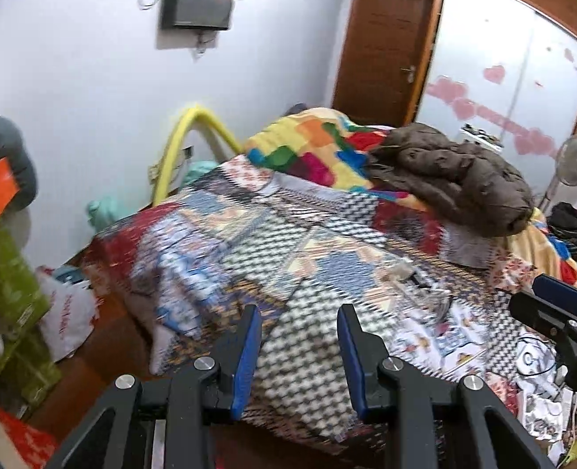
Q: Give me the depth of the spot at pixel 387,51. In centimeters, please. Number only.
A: 222.2
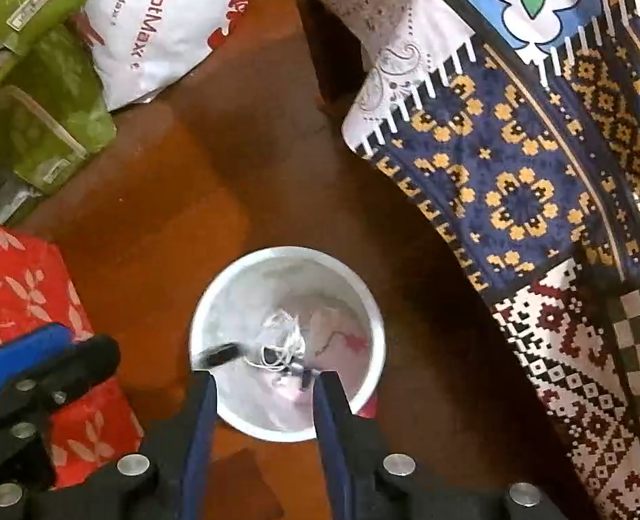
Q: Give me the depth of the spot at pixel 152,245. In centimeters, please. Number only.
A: 63.9
